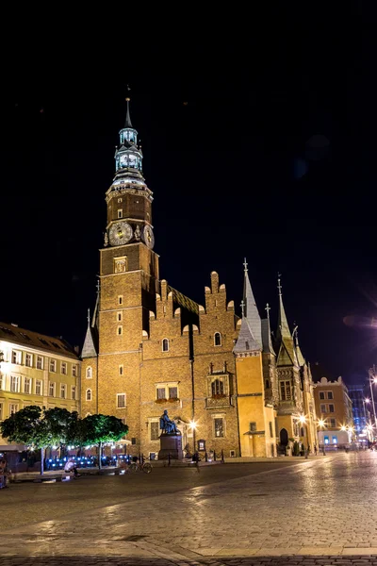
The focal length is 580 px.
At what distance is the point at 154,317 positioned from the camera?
63281 mm

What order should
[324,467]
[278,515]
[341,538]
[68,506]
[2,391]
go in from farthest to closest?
1. [2,391]
2. [324,467]
3. [68,506]
4. [278,515]
5. [341,538]

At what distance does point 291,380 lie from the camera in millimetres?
67000

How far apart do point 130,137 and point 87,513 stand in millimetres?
65352

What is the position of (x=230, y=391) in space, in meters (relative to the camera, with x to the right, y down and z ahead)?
(4.22, 10.85, 58.25)

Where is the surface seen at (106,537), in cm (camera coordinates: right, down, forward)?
(-156, 481, 1098)

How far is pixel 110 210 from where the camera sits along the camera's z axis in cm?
7044

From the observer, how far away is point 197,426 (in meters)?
59.1

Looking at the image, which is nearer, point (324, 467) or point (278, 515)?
point (278, 515)

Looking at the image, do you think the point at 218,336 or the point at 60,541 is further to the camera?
the point at 218,336

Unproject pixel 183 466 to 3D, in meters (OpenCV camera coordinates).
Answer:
(-0.42, 14.75, 46.62)

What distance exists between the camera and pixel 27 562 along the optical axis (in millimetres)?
8875

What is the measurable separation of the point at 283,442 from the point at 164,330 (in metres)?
18.9

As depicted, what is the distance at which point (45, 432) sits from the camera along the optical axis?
3950 centimetres

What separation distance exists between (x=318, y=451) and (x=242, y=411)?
26758mm

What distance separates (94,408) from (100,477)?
2906 cm

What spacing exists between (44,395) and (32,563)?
5434cm

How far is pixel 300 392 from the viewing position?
72938mm

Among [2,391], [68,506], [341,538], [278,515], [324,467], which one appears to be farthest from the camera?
[2,391]

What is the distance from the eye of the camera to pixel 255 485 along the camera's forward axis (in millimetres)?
22469

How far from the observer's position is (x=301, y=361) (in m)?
79.4

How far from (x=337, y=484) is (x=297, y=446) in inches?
1680
